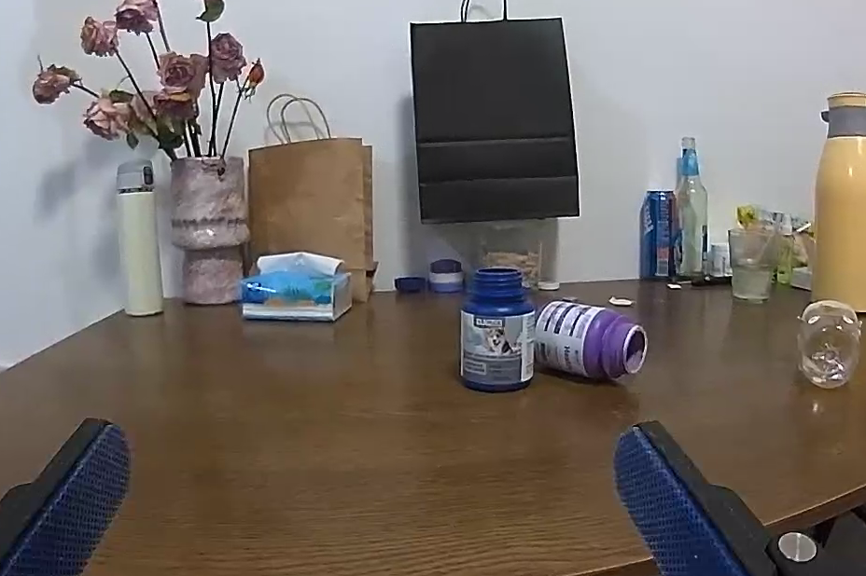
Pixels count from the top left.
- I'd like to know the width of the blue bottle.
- 60 millimeters.
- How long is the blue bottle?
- 100 millimeters.
